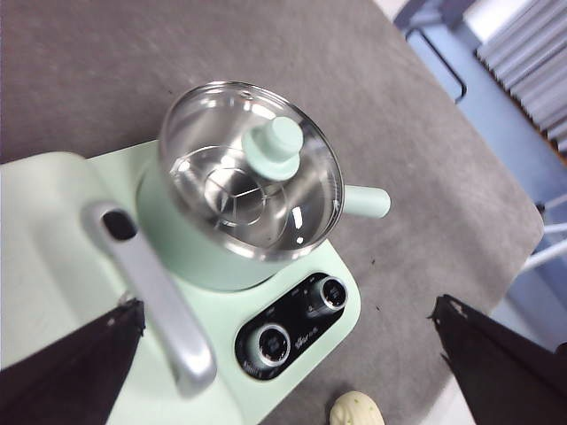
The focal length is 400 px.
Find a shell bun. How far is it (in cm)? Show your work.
Position in the image: (357, 409)
Edges: (331, 407), (377, 407)
Apparent span = 377 − 331 = 46 px
Physical span ≈ 4.8 cm
Distance from the camera = focal length × physical span / apparent span = 400 × 4.8 / 46 = 41.7 cm
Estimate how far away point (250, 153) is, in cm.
29.4
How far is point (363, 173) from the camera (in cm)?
60.8
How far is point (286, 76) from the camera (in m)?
0.62
